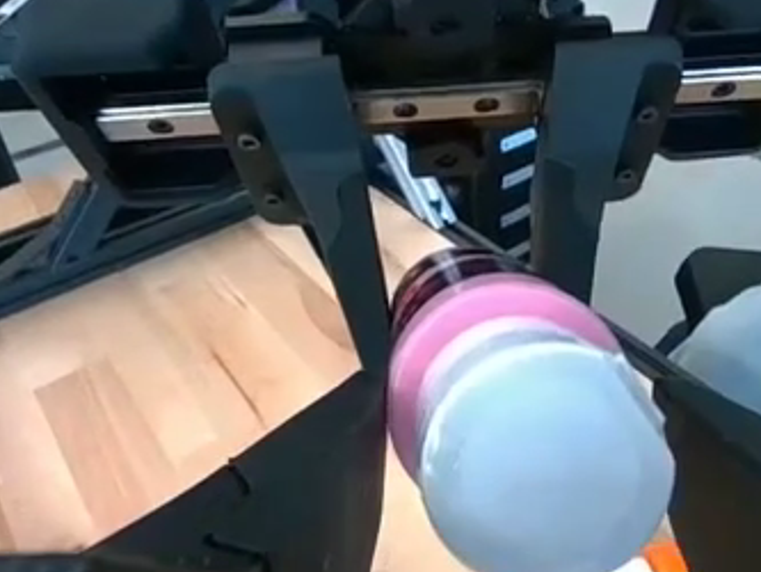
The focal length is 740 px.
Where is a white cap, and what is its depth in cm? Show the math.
Location: (547, 454)
Edges: (432, 522), (657, 409)
Apparent size = √((657 − 432)² + (522 − 409)²) = 252 px
Actual size ≈ 2.7 cm
Depth = focal length × actual size ÷ apparent size = 740 × 2.7 ÷ 252 = 7.9 cm
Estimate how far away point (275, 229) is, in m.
0.545
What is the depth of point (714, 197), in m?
1.976
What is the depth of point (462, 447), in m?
0.077
